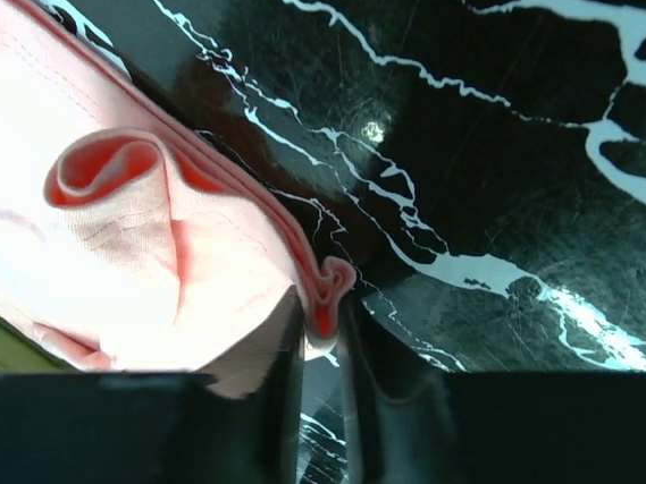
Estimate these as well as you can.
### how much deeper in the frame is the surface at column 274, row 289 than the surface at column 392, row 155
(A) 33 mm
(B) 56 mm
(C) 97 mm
B

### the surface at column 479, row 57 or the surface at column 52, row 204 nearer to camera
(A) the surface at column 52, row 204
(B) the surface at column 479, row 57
B

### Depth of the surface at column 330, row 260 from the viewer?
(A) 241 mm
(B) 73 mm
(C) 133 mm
C

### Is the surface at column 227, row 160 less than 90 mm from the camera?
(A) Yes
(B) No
B

